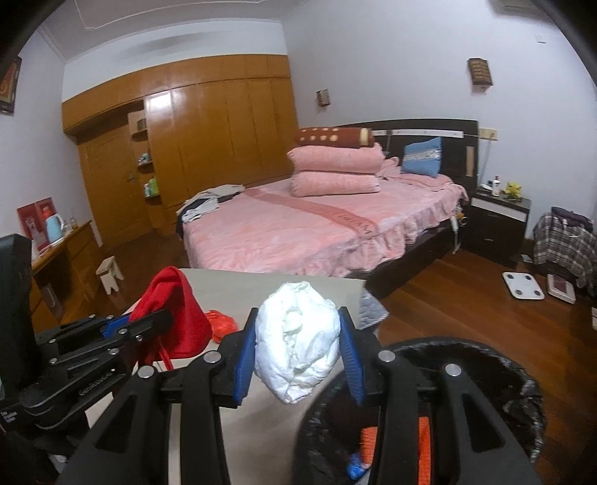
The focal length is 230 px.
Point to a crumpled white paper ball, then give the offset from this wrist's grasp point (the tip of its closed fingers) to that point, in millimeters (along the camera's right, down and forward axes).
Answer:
[298,339], offset (-1, 0, -35)

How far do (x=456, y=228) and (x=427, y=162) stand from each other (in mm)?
610

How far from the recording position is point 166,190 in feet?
8.90

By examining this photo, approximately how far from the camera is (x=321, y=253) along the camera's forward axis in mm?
864

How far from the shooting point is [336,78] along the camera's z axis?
2301mm

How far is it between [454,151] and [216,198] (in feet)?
6.83

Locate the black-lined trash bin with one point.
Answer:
(485, 354)

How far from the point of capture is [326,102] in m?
2.61

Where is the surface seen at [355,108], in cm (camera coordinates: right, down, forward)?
(68.4, -177.4, 231.7)

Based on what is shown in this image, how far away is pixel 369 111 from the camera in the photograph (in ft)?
7.11

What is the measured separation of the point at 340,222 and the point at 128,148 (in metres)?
3.57

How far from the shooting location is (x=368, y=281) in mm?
1007

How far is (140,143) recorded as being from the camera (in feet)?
7.95

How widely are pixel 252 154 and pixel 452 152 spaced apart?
272.9 centimetres

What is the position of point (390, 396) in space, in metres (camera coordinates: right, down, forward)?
(0.026, 0.041, 0.053)

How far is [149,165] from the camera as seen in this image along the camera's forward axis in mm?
2608

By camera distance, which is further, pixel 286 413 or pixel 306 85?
pixel 306 85

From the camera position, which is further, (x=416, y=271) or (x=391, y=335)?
(x=416, y=271)

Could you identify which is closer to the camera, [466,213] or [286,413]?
[286,413]
